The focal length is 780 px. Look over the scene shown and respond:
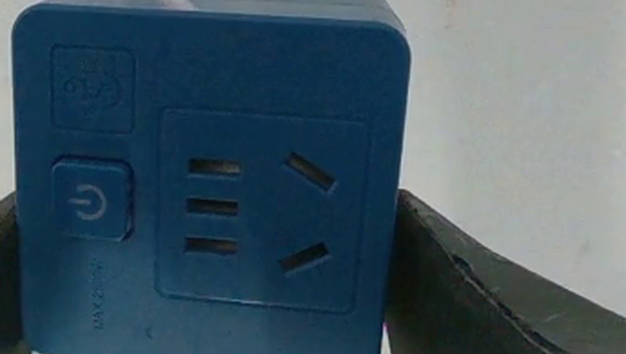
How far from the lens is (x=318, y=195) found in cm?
11.3

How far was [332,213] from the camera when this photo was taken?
4.50 inches

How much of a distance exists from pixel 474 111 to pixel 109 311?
0.19 metres

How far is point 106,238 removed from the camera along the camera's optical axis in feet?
0.38

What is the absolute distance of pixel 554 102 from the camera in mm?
278

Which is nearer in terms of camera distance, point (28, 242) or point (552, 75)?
point (28, 242)

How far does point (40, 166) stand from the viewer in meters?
0.11

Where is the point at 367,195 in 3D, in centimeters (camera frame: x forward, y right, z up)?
(11.3, 0.7, -0.2)

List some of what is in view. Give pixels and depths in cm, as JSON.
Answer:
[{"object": "blue cube socket", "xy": [205, 198], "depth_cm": 11.4}]

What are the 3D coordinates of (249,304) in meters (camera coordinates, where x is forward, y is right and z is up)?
(0.120, -0.010, -0.019)

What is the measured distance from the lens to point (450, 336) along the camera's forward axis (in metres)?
0.11

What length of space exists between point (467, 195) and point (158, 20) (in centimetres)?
20.6

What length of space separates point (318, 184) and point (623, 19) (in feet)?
0.62

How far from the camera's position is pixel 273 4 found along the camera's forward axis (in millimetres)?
119

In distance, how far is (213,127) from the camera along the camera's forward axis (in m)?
0.11

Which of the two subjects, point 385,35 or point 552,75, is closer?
point 385,35

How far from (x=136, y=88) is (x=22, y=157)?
21 mm
